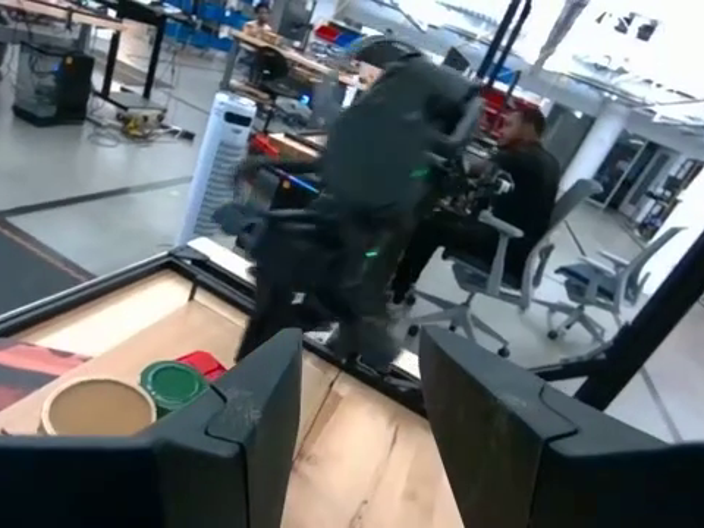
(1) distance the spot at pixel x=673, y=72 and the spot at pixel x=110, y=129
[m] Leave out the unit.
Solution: 4.658
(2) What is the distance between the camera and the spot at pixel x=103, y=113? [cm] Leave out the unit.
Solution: 426.5
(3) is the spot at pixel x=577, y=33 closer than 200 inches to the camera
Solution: Yes
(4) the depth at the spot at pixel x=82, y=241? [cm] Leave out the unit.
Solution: 240.3
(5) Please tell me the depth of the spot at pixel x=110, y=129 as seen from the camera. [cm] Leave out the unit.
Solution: 410.0
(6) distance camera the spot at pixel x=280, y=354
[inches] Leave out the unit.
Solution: 3.5
